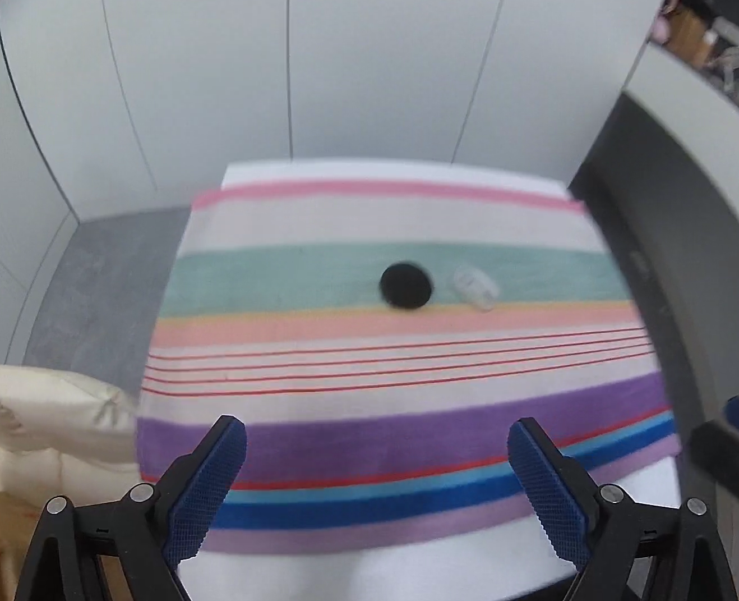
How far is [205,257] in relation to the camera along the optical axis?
1.164ft

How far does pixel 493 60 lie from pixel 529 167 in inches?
15.32

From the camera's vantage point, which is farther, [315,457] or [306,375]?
[306,375]

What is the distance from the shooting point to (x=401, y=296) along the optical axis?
13.49 inches

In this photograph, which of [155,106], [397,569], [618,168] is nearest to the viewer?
[397,569]

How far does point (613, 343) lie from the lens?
34.7 centimetres

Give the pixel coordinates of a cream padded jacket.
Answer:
(14, 430)

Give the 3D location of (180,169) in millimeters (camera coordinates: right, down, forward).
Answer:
(-575, -410, 891)

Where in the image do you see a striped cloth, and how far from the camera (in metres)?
[322, 441], 0.265 metres

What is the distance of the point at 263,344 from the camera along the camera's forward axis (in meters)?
0.306

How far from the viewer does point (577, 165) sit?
92.1 cm

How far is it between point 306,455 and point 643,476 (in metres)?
0.366

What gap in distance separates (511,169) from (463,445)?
94.7 centimetres

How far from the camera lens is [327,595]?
0.636 ft

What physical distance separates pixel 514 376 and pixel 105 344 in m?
0.963

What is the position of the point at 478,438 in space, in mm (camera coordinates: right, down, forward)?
(97, 121, 277)

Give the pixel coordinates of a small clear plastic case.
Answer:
(475, 288)

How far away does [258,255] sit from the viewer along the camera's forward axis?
362mm

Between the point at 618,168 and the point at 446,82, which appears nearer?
the point at 446,82

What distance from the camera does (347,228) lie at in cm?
39.5
